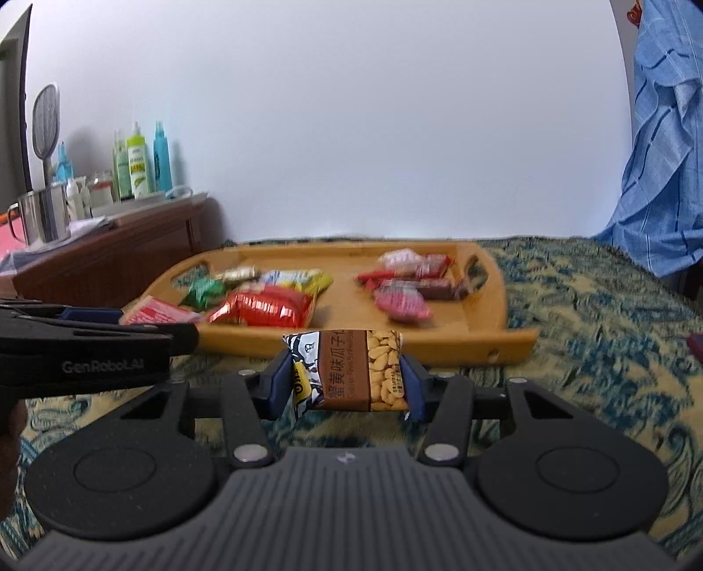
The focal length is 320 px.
Pixel x=86, y=225 sits 419 mm from the camera.
In the comparison between pixel x=542, y=364 and pixel x=246, y=449, the closer to the camera is pixel x=246, y=449.
In the comparison between pixel x=551, y=336 and pixel x=496, y=58, the closer to the camera is pixel x=551, y=336.
The z-distance from the camera to pixel x=396, y=289 is 262 mm.
From the viewpoint of this photo, pixel x=206, y=142 is 676 mm away.
The estimated distance from pixel x=396, y=289 to pixel x=551, y=336 is 138 mm.
